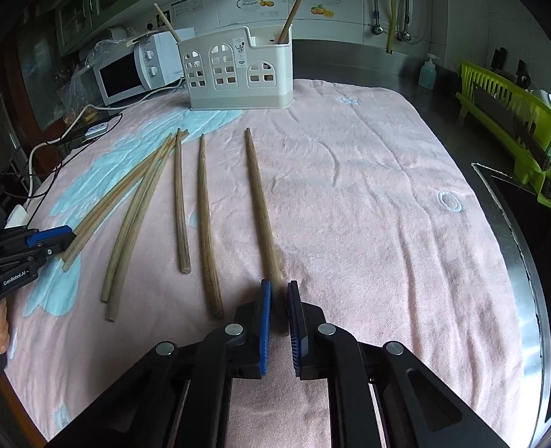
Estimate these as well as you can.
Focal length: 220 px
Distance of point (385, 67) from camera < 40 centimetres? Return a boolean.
False
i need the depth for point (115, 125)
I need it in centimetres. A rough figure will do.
41
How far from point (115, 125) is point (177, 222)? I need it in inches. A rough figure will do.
19
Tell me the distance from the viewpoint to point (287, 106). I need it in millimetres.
325
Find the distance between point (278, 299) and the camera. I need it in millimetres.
124
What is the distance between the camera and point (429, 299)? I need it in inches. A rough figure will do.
4
